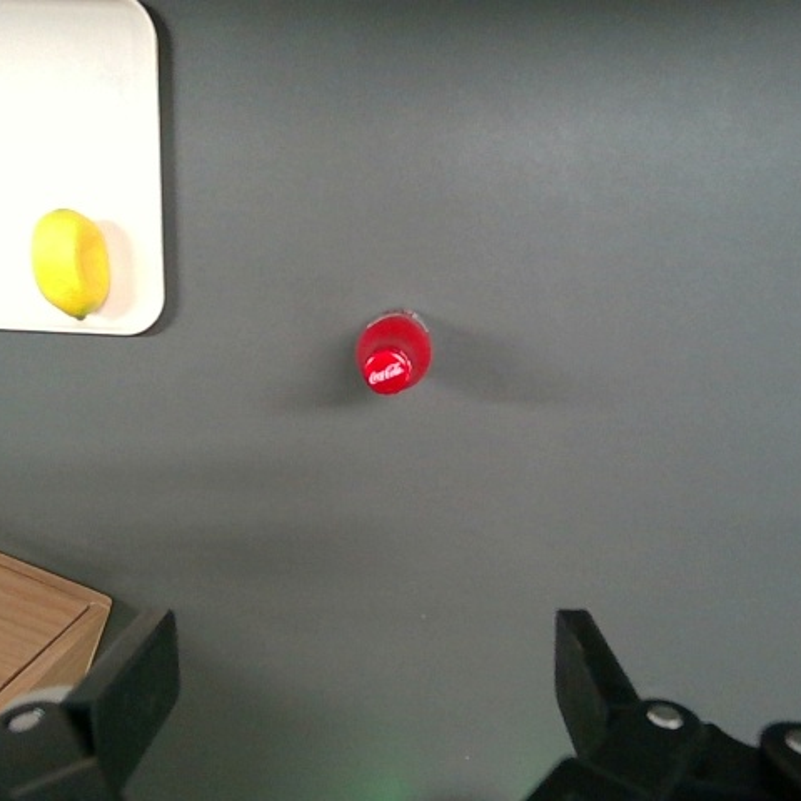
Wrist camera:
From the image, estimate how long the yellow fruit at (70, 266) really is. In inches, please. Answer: around 3.2 inches
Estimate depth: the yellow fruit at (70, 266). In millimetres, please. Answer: Estimated at 491 millimetres.
